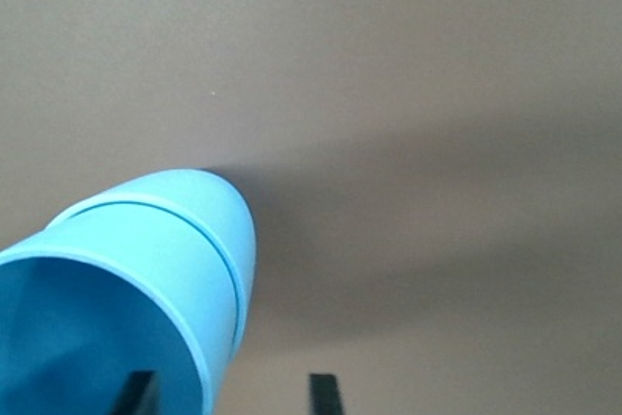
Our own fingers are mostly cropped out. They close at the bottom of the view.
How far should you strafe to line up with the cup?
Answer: About 2.6 centimetres left, I think.
